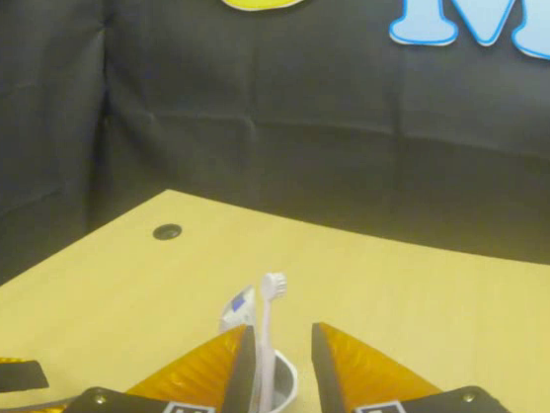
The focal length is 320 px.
[INFO] measured depth of the spot at (202, 32) (inches): 24
[INFO] measured depth of the spot at (220, 139) (inches): 29
[INFO] measured depth of the spot at (71, 111) (inches): 30
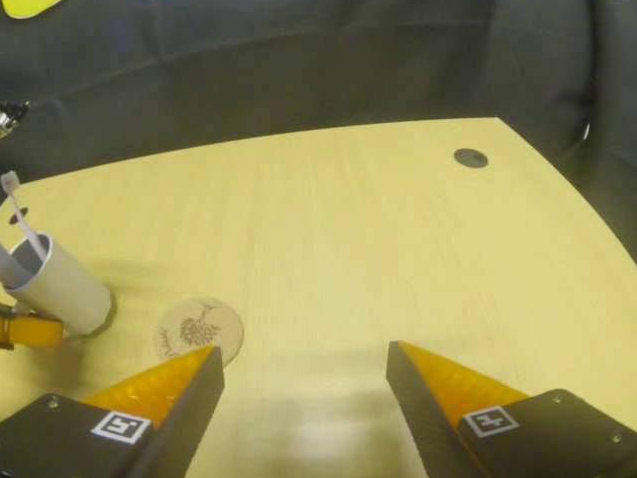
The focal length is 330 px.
[INFO] measured depth of the cup @ (67, 293) (inches): 9
[INFO] measured depth of the round cork coaster @ (199, 327) (inches): 12
[INFO] measured depth of the spot at (458, 120) (inches): 22
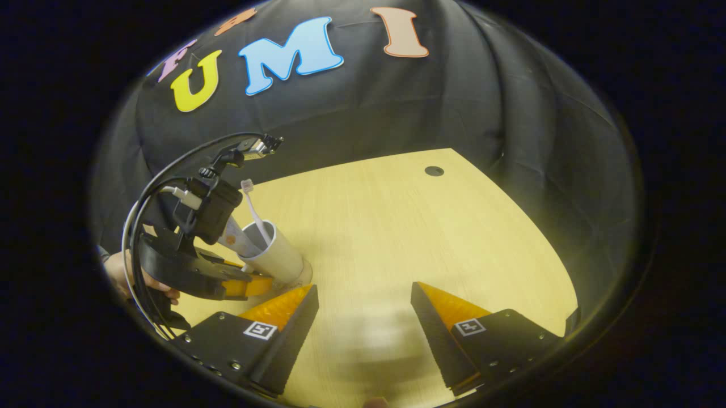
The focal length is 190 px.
[INFO] measured depth of the spot at (365, 252) (inches): 12
[INFO] measured depth of the cup @ (272, 254) (inches): 8
[INFO] measured depth of the coaster @ (305, 276) (inches): 11
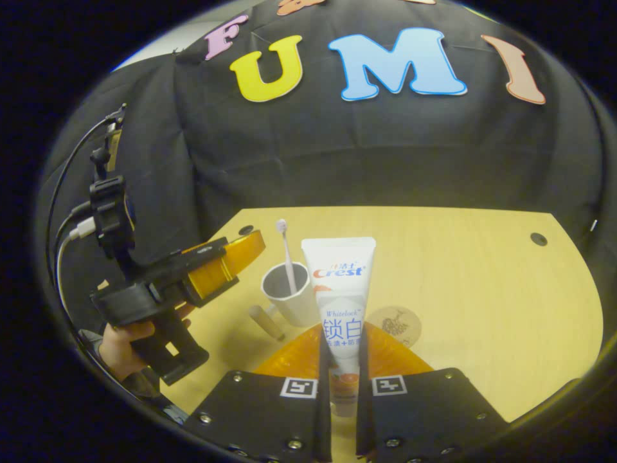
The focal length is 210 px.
[INFO] measured depth of the wooden handle @ (267, 322) (inches): 10
[INFO] measured depth of the toothpaste @ (340, 295) (inches): 4
[INFO] measured depth of the coaster @ (394, 324) (inches): 11
